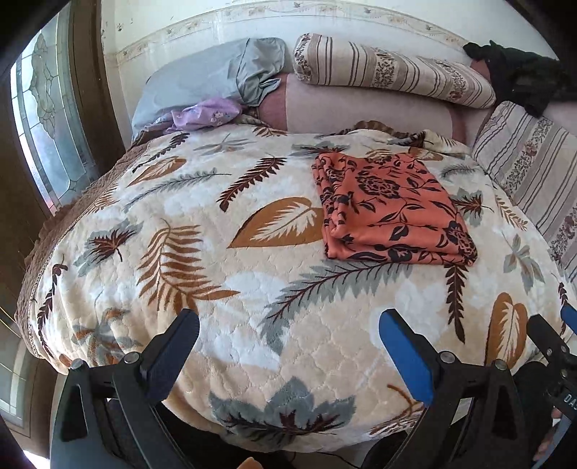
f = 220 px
Depth to point 252,275, please. A rough figure will do. -> Looking through the camera, point 252,275 is about 25 centimetres away.
Which of the two, point 336,167 or point 343,246, is further from the camera? -> Depth comparison of point 336,167 and point 343,246: the farther is point 336,167.
Compared with point 174,137, is point 339,217 closer to the camera? Write 1 for yes and 0 for no. -> 1
2 centimetres — is point 141,391 closer than that to the camera? Write 1 for yes and 0 for no. -> 0
From the camera, how far is point 327,60? A rough figure will do. -> The distance between the camera and point 327,60 comes out to 45 centimetres.
Between point 339,217 and point 343,246, how far is it? A rough figure will do. -> The real-world distance between point 343,246 and point 339,217 is approximately 4 centimetres.
How far off is point 336,167 from point 141,391? A rough figure will do. -> Point 336,167 lies at a distance from point 141,391 of about 39 centimetres.
